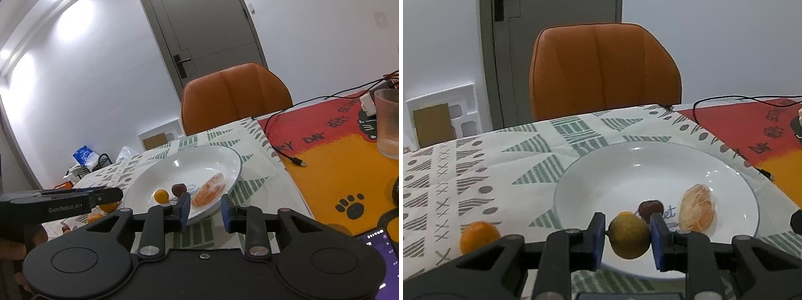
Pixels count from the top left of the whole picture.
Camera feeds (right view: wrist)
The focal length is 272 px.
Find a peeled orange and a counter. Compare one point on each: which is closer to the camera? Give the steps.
Peeled orange: at (696, 207), depth ~ 26.9 cm
Counter: at (449, 166), depth ~ 33.9 cm
Comparison: 26.9 < 33.9
Answer: peeled orange
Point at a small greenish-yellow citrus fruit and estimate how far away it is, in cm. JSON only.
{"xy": [629, 235], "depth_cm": 12.6}
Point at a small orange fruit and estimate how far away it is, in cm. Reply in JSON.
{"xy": [479, 236], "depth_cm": 20.4}
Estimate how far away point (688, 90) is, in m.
1.24
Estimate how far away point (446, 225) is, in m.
0.24
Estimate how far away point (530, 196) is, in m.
0.30
